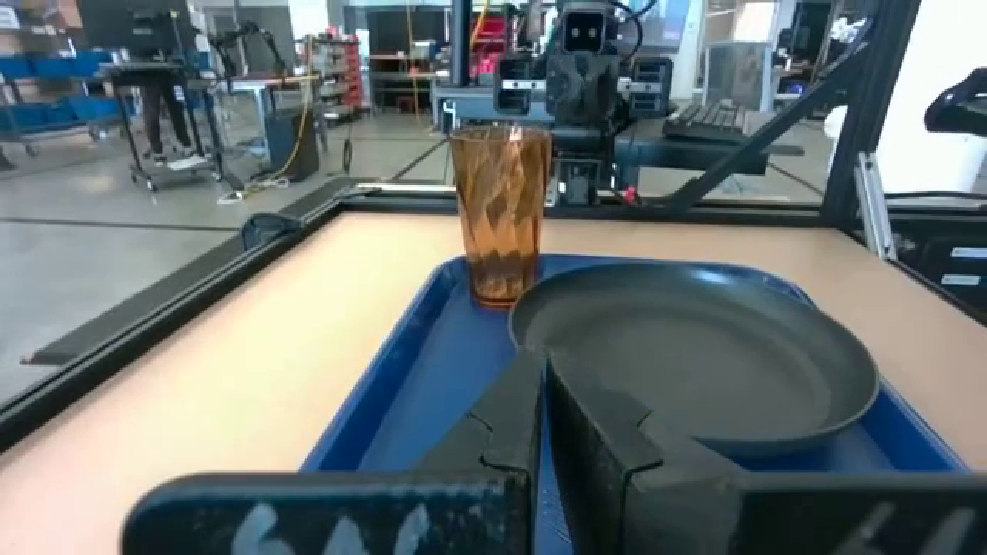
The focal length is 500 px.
Q: Tell me if the cup would slide into a 10 cm opening without touching the sides.
A: yep
Q: Can you estimate how long the cup is in centimetres?
A: roughly 17.3 cm
Q: What's the depth of the tray in this frame in centimetres?
A: roughly 41.8 cm
